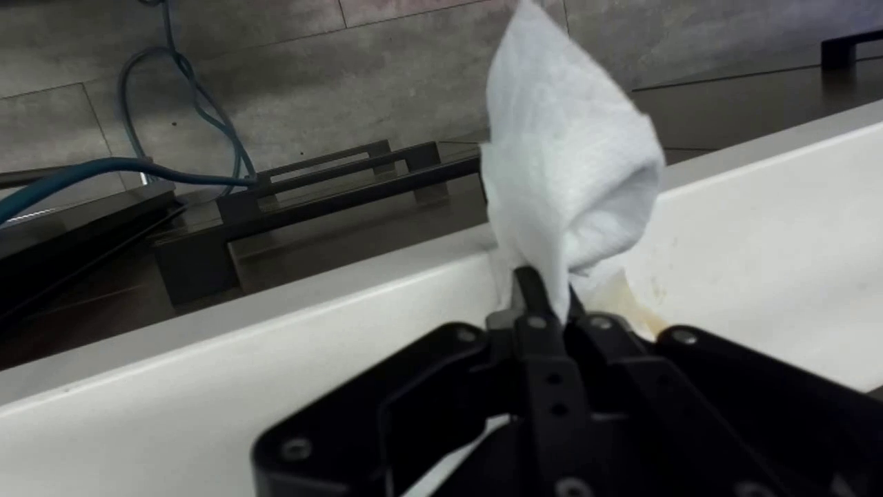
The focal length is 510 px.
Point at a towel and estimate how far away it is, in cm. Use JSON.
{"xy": [558, 137], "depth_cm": 14.2}
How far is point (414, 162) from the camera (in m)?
0.514
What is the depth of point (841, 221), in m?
0.236
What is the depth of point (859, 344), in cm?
25.5
